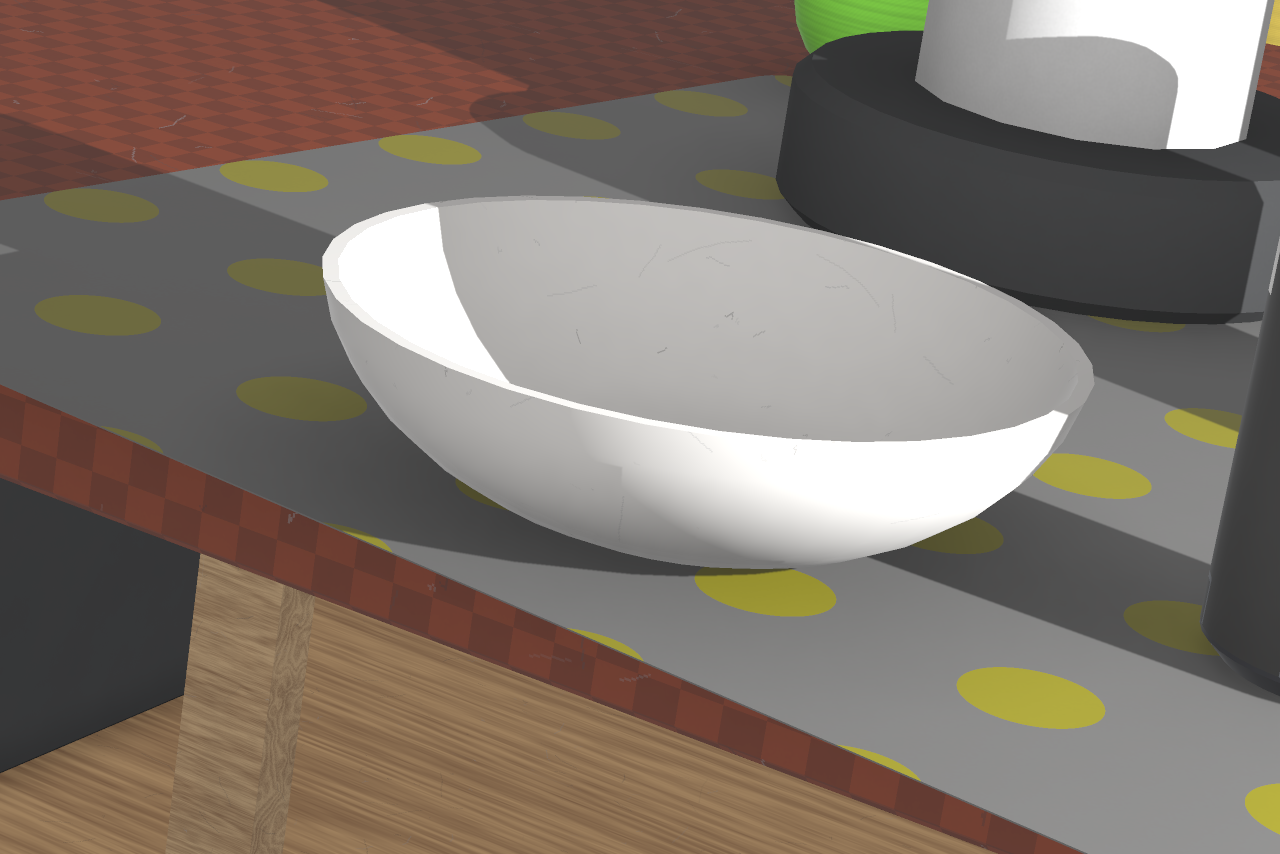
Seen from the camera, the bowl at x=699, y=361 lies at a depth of 0.747 m.
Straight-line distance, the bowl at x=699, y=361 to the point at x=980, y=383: 0.059 m.
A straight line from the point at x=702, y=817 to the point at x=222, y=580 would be 0.481 m long.
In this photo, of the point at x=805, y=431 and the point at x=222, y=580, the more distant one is the point at x=222, y=580.
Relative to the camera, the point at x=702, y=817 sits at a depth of 2.521 m.
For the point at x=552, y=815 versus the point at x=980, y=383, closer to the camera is the point at x=980, y=383.
